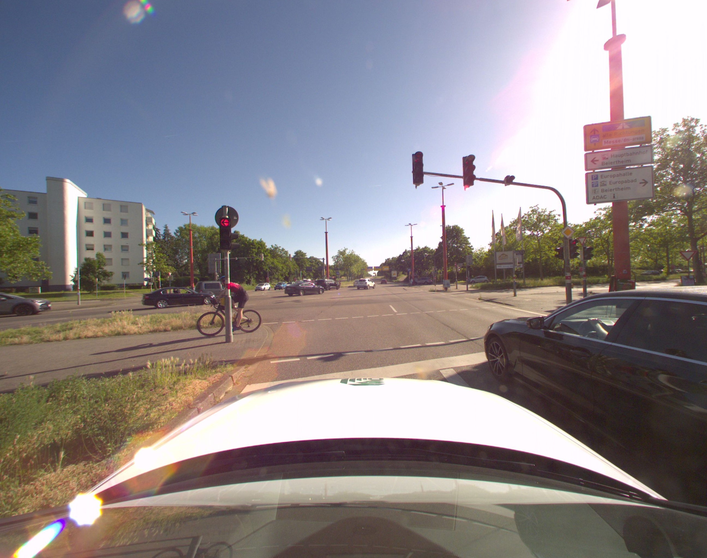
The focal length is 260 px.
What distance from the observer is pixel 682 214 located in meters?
24.6

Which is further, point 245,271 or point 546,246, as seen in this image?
point 245,271

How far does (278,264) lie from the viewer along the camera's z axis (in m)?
77.3

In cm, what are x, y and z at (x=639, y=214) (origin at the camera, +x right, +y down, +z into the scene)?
(2439, -542, 2296)

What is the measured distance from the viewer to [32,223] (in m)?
48.9

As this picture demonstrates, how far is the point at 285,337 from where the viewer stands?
24.0ft

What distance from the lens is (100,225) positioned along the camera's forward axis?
176ft

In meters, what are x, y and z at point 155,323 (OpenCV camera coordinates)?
(-7.15, 1.62, 9.31)

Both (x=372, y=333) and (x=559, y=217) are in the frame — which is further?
(x=559, y=217)

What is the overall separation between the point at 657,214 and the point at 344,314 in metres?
28.9

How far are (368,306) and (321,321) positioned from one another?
5375mm

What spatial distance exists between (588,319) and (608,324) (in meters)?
0.57

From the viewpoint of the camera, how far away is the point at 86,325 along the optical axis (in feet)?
28.6

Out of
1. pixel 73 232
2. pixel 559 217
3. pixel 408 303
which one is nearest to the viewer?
pixel 408 303

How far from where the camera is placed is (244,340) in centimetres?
702

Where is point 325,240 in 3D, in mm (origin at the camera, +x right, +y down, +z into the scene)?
(-5979, -6678, 48309)

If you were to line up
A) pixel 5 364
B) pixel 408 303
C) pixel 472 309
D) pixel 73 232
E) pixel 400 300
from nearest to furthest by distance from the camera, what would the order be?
pixel 5 364 → pixel 472 309 → pixel 408 303 → pixel 400 300 → pixel 73 232

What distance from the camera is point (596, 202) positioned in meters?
9.66

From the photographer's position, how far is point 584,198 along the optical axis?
9789 mm

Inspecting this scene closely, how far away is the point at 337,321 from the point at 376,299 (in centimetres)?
1031

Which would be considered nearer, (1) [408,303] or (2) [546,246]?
(1) [408,303]

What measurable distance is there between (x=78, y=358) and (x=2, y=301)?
18.5m

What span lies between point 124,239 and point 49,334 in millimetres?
62457
